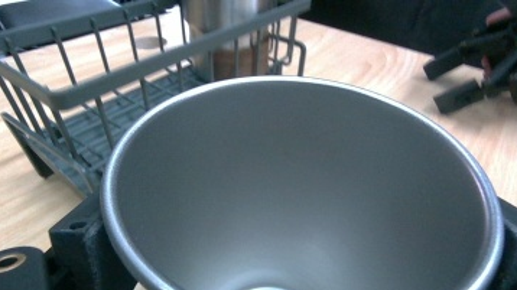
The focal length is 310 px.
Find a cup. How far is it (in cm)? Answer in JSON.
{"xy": [296, 217], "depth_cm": 13.6}
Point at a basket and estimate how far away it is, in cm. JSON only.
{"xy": [58, 93], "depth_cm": 13.3}
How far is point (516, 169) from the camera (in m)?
0.27
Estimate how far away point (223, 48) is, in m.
0.24
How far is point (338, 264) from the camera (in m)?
0.13
